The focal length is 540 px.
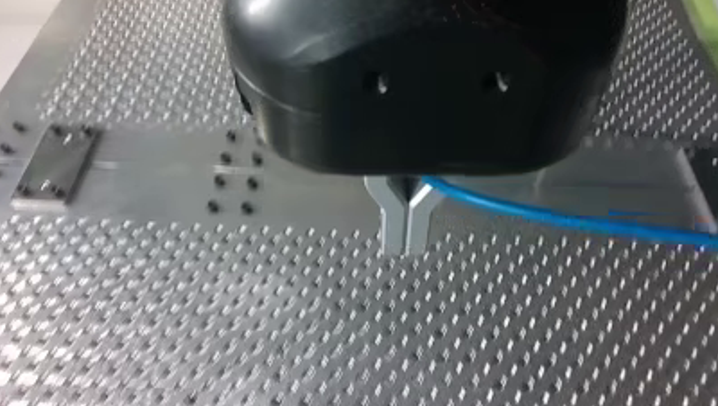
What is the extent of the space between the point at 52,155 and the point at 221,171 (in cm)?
16.1

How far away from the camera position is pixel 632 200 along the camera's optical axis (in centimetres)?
50.1

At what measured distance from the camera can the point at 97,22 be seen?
66.6cm

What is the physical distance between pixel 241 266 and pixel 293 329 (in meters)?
0.073

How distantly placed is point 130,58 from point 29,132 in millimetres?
138

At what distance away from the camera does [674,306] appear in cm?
43.5

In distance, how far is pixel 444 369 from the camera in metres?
0.400

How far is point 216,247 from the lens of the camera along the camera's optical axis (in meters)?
0.467

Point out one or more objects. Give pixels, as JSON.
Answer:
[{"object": "blue cable", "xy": [569, 221]}]

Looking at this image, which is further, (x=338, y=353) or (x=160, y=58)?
(x=160, y=58)

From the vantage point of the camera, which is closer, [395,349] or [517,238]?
[395,349]

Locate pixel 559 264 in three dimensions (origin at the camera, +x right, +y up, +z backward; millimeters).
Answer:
(168, -52, -457)

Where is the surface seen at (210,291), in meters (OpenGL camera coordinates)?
(-0.119, -0.072, -0.438)

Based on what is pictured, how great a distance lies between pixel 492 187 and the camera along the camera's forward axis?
1.672ft

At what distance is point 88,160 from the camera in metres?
0.524

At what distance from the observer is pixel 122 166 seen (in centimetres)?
52.1

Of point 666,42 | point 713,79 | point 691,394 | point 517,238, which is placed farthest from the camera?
point 666,42

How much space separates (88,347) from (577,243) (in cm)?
40.2
